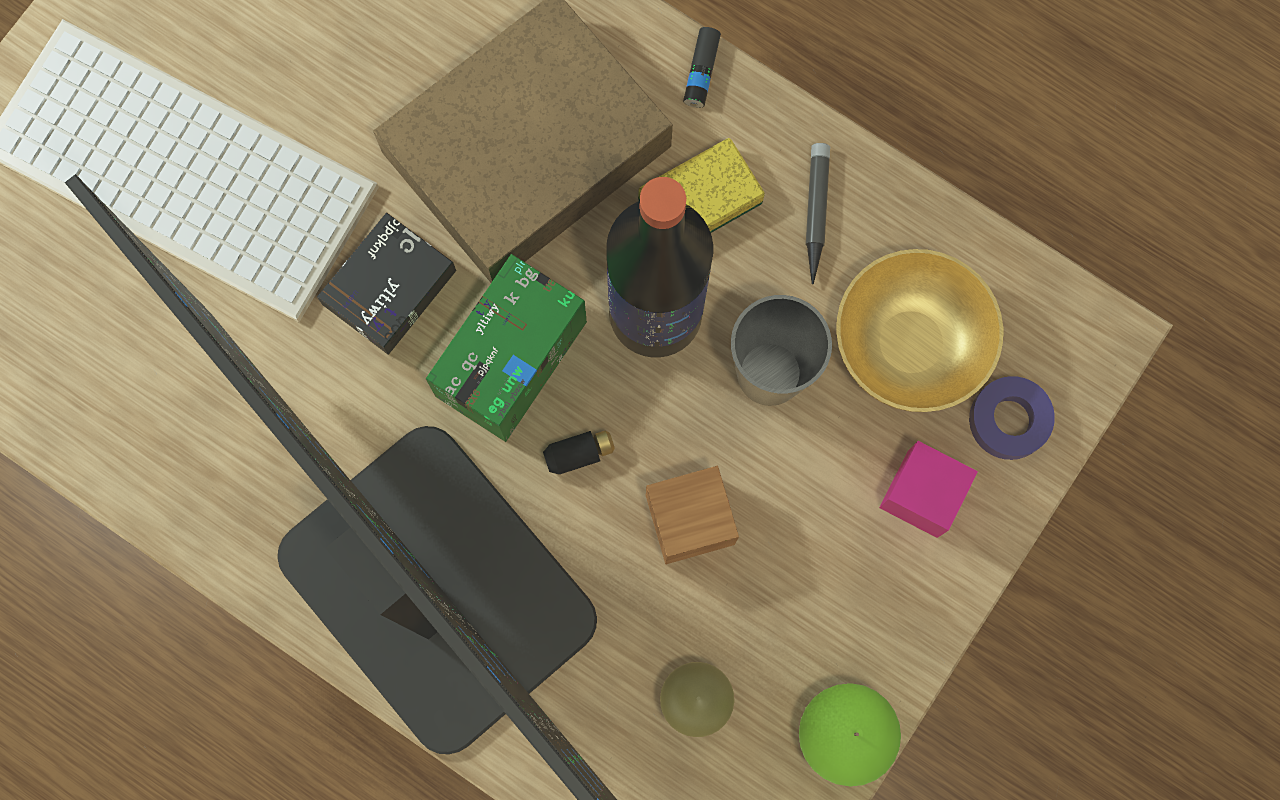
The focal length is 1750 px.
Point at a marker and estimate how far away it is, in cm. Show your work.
Pixel: (817, 204)
Edges: (812, 283), (821, 143)
Apparent span = sqrt((821 - 812)^2 + (283 - 143)^2) = 140 px
Real span: about 11.7 cm
Distance from the camera = focal length * real span / apparent span = 1750 * 11.7 / 140 = 146.2 cm
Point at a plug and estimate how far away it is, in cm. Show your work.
Pixel: (577, 451)
Edges: (546, 462), (612, 440)
Apparent span = sqrt((612 - 546)^2 + (462 - 440)^2) = 70 px
Real span: about 5.5 cm
Distance from the camera = focal length * real span / apparent span = 1750 * 5.5 / 70 = 137.5 cm
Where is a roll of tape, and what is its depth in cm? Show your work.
Pixel: (1034, 410)
Edges: (982, 448), (1041, 388)
Apparent span = sqrt((1041 - 982)^2 + (448 - 388)^2) = 84 px
Real span: about 6.8 cm
Distance from the camera = focal length * real span / apparent span = 1750 * 6.8 / 84 = 141.7 cm
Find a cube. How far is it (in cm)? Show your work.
Pixel: (691, 514)
Edges: (681, 476), (703, 553)
Apparent span = sqrt((703 - 681)^2 + (553 - 476)^2) = 80 px
Real span: about 6.1 cm
Distance from the camera = focal length * real span / apparent span = 1750 * 6.1 / 80 = 133.4 cm
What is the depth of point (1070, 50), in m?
2.33
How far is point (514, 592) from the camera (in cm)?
136.6
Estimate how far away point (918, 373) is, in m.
1.41
